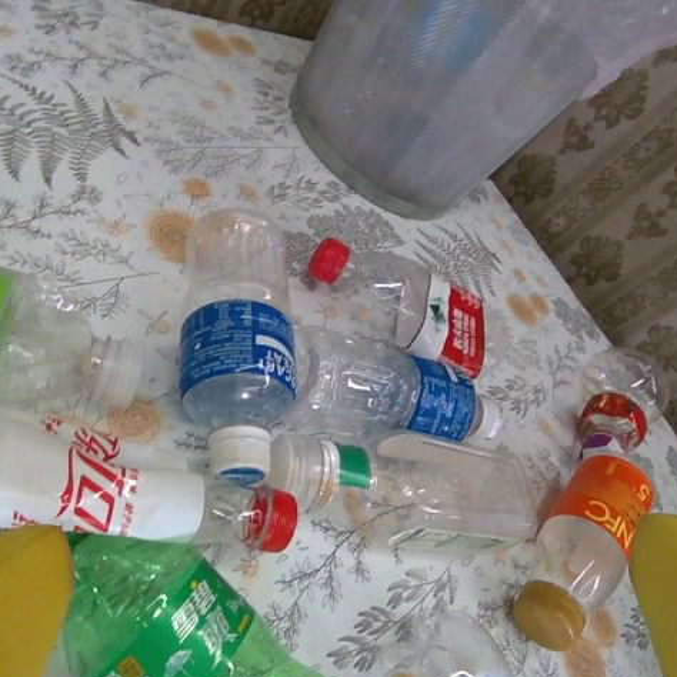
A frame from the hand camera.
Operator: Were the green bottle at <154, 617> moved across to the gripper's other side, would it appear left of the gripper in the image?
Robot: No
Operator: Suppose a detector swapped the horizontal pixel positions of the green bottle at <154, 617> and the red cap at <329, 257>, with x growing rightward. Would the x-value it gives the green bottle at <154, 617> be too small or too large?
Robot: Too large
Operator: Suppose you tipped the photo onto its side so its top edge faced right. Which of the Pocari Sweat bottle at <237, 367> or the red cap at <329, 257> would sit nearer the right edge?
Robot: The red cap
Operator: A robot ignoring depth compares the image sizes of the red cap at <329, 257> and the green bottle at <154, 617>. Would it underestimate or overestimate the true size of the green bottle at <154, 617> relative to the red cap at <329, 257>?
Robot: Overestimate
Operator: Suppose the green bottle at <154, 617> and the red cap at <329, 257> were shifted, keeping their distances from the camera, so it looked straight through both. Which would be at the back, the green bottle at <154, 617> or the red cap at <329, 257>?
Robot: The red cap
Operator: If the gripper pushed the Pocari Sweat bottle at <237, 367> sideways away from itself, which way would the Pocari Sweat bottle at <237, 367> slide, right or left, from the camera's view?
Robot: Left
